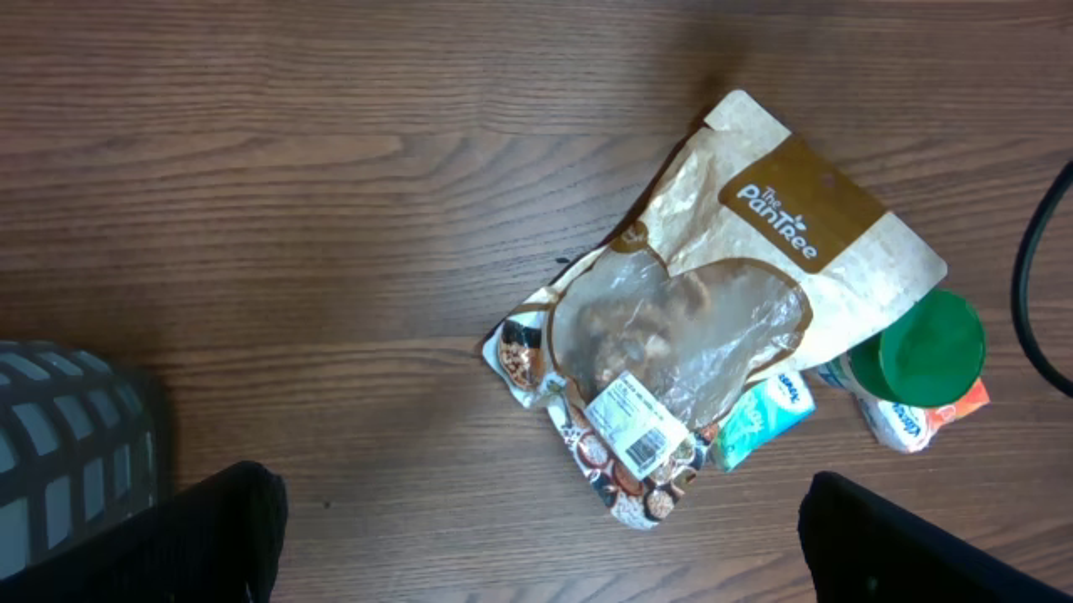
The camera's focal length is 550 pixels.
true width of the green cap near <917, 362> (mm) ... 68
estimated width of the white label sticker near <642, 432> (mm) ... 48
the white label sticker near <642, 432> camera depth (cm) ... 29
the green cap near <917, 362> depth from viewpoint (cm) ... 29
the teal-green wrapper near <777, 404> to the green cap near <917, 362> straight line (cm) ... 8
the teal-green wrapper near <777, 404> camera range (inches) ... 13
